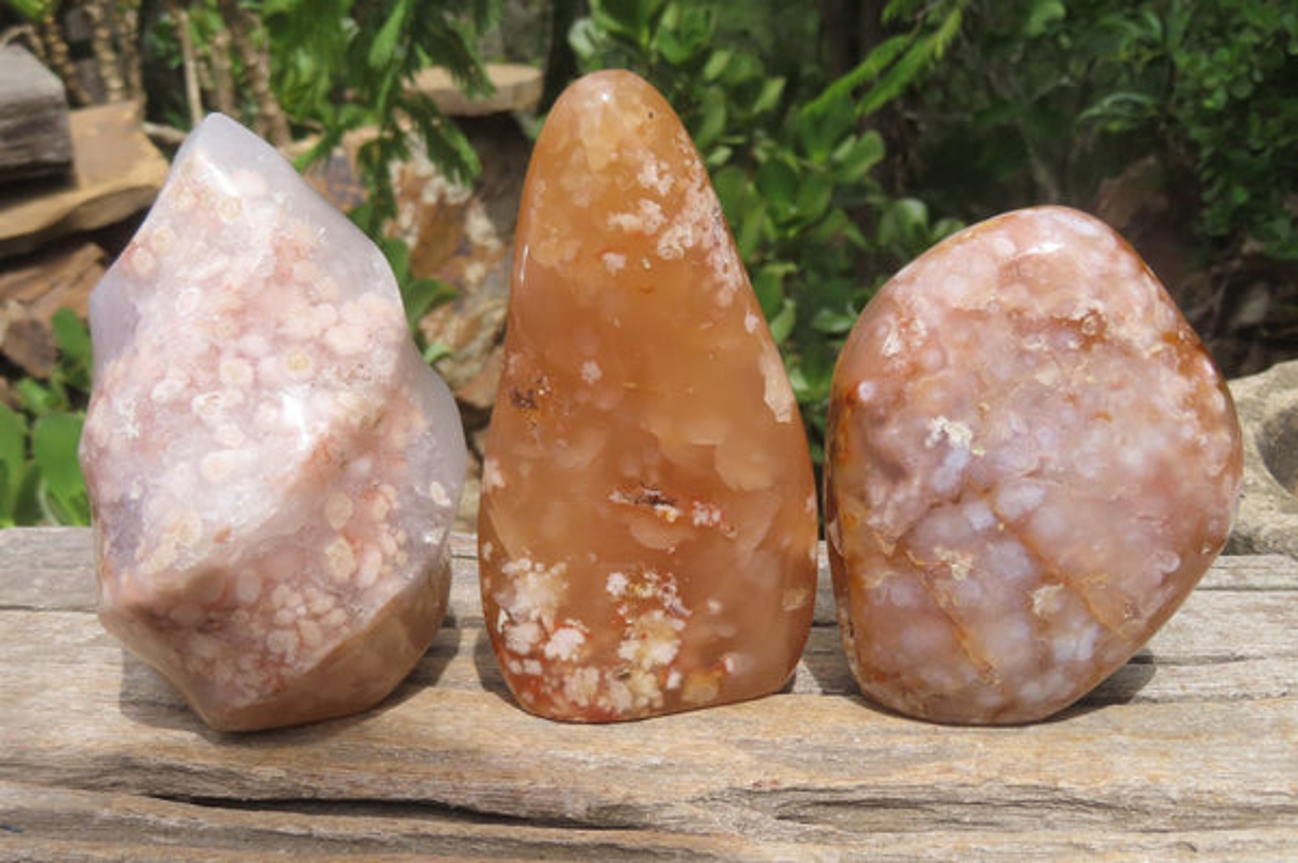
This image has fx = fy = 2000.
(1) Longest side of the pink and white agate stone at (267, 448) — how long in millimeters?
Solution: 125 millimetres, roughly.
(2) How long is the polished agate stone at (641, 435) in actual size in millimeters?
Solution: Roughly 134 millimetres.
(3) Looking at the picture, what's the actual width of the polished agate stone at (641, 435) in millimeters?
Solution: Maybe 65 millimetres.
(4) Tell me how wide the pink and white agate stone at (267, 448) is. I need it in millimeters.
Solution: About 77 millimetres, judging by the image.
